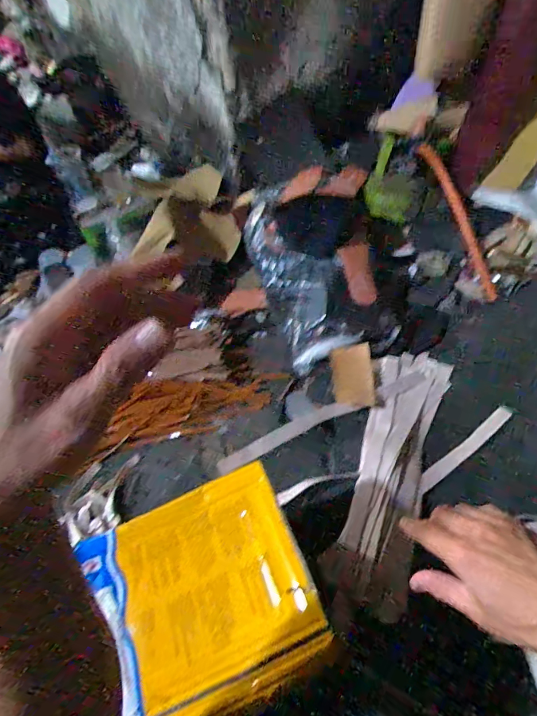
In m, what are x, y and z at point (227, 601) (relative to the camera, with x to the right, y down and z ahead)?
(-0.046, 0.271, 0.454)

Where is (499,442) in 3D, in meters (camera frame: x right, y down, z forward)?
(0.434, 0.159, 0.766)

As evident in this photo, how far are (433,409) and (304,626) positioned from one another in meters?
0.534

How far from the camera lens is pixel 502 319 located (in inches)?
37.09

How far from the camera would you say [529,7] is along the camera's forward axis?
2.830ft

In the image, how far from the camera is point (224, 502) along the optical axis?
519 mm

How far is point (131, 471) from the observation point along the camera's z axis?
821mm

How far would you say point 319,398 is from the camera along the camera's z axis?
34.23 inches

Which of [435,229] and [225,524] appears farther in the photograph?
[435,229]

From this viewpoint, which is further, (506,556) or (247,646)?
(247,646)

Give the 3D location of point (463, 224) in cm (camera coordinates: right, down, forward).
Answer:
(48.4, -33.3, 101.4)

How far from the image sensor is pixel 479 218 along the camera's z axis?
1013mm

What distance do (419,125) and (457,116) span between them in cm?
8.9

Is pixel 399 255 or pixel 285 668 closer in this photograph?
pixel 285 668

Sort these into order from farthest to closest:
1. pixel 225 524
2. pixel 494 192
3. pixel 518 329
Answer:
pixel 494 192 > pixel 518 329 > pixel 225 524

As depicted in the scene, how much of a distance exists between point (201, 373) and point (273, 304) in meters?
0.258

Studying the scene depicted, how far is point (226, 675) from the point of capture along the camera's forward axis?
0.413 meters

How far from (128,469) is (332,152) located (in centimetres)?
90.9

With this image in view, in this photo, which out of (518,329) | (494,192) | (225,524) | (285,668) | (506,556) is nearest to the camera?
(506,556)

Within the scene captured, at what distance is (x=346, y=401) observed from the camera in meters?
0.859

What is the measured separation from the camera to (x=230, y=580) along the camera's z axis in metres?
0.465

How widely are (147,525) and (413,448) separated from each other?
0.491 m

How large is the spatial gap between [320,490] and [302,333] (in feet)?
1.281
